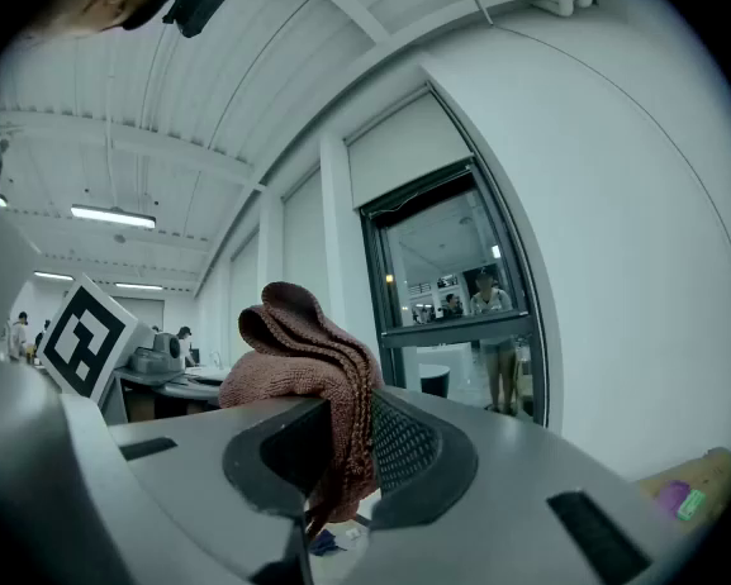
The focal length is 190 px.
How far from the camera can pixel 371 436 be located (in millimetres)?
93

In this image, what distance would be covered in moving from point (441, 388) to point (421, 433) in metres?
2.35

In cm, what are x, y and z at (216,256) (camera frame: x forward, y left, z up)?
(286.9, 268.6, 66.1)

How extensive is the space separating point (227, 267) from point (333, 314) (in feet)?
9.58

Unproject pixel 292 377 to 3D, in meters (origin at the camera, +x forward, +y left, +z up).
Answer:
(0.089, 0.037, -0.044)

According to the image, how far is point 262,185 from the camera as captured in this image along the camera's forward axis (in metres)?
1.70

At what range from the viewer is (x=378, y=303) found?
107.0 cm

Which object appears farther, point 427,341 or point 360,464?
point 427,341

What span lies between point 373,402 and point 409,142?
1.30 meters

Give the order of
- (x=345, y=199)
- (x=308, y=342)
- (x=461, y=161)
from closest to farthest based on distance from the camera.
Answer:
(x=308, y=342)
(x=461, y=161)
(x=345, y=199)

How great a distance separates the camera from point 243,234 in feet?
7.56

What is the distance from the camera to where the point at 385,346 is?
1.04 metres

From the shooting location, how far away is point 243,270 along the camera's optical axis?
238.4 centimetres

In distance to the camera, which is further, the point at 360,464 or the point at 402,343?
the point at 402,343

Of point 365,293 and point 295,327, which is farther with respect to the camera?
point 365,293

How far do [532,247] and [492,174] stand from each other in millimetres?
436

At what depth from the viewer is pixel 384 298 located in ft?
3.60

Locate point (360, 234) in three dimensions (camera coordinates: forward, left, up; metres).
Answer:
(1.133, 0.029, 0.351)

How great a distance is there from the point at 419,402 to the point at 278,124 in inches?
81.91

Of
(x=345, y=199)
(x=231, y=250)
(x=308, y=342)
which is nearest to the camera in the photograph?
(x=308, y=342)

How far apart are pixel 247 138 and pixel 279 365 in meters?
2.19

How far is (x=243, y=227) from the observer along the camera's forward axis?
7.132 ft

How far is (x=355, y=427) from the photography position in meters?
0.09
